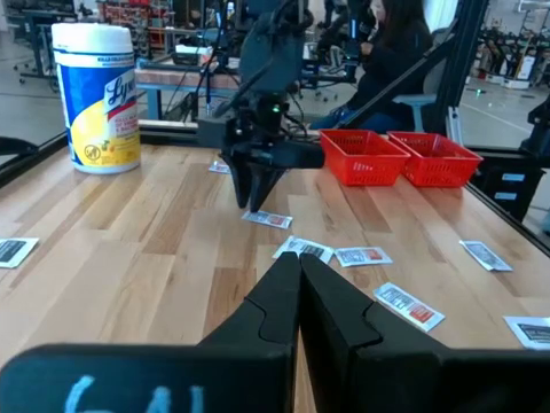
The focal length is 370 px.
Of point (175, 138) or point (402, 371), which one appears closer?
point (402, 371)

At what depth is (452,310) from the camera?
35.4 cm

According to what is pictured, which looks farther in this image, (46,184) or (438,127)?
(438,127)

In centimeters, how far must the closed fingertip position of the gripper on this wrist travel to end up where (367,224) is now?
40.6

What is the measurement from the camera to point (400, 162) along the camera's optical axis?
0.602 m

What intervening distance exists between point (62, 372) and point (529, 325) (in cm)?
41.4

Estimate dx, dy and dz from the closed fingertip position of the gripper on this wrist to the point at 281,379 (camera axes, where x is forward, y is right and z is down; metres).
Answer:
(-0.075, -0.008, -0.004)

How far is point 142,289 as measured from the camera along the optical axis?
350 millimetres

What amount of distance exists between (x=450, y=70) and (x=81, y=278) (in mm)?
705

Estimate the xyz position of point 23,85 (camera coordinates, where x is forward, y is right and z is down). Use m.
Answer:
(4.532, -3.125, -1.500)

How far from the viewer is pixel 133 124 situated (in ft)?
1.930

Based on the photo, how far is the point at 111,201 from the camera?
505mm

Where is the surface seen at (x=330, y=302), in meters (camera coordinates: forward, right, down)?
(0.075, 0.011, 0.019)

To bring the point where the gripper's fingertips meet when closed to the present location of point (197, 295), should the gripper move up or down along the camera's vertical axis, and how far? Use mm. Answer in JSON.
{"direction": "down", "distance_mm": 64}

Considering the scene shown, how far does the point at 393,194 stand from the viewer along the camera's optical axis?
598 mm

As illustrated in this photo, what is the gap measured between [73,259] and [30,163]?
29.5cm

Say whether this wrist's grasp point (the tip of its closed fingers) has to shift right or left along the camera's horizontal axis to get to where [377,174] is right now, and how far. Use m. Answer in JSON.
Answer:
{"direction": "right", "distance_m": 0.158}

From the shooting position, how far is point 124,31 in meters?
0.530

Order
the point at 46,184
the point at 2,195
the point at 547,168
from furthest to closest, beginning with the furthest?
the point at 547,168
the point at 46,184
the point at 2,195

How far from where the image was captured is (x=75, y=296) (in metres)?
0.335

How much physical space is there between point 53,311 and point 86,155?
0.317m

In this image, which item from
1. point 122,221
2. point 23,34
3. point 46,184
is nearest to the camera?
point 122,221

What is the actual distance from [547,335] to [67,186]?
605 mm

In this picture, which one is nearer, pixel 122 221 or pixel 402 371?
pixel 402 371

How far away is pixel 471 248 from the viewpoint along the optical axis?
0.461m

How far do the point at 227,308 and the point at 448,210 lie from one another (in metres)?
0.386

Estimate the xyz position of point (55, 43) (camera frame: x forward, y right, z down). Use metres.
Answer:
(0.508, -0.305, -0.226)
